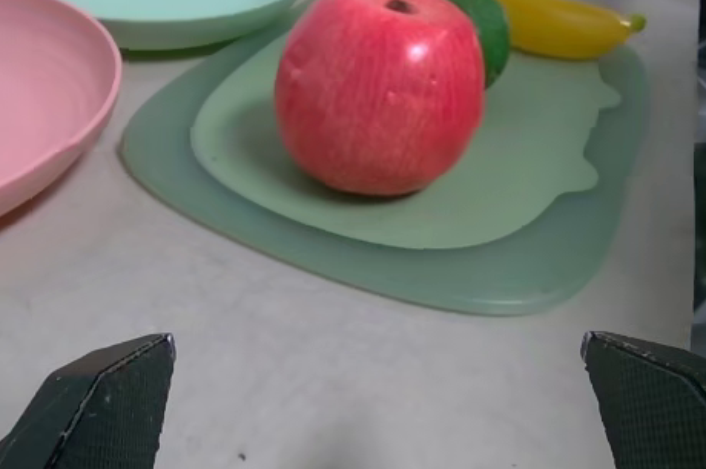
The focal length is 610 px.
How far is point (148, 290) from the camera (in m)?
0.191
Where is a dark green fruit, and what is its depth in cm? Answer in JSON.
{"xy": [476, 3], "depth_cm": 27.0}
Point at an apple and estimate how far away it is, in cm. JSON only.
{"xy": [381, 72], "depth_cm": 18.8}
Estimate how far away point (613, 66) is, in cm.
35.8
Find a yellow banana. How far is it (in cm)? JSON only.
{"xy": [551, 26], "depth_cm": 33.9}
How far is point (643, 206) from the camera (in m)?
0.257
